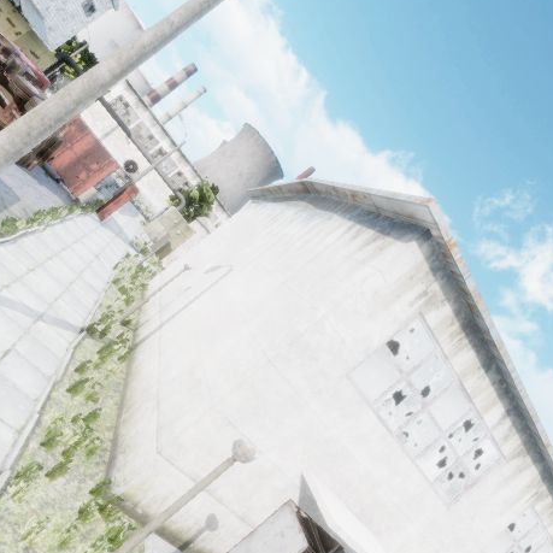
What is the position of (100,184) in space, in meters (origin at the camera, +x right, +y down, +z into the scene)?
(-16.11, -8.28, 37.56)

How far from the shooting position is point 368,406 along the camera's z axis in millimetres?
8070

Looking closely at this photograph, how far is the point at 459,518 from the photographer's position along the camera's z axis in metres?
9.74

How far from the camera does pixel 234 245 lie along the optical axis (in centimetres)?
1666

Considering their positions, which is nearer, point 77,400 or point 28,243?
point 77,400

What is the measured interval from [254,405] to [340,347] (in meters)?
2.03

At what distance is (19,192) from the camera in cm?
1595

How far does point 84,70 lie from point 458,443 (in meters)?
83.9

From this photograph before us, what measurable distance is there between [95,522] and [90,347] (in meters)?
5.62

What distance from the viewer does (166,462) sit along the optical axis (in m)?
7.10

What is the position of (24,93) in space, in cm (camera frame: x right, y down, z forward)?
(-1094, -791, 1835)

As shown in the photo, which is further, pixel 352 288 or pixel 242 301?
pixel 242 301

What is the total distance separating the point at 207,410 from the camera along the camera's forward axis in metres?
7.10

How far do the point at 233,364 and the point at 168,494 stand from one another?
2769 mm

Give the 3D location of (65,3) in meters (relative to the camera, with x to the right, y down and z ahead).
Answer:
(-15.62, -20.26, 31.82)

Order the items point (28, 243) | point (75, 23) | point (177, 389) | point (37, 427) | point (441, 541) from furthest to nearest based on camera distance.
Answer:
point (75, 23)
point (28, 243)
point (441, 541)
point (177, 389)
point (37, 427)

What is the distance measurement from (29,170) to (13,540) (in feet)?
59.1

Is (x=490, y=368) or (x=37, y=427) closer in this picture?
(x=37, y=427)

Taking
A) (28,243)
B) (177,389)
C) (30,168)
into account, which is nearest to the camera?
(177,389)

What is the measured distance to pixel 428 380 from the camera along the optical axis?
61.9ft

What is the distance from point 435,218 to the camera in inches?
277

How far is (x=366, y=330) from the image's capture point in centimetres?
765

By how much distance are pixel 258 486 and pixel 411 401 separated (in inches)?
791
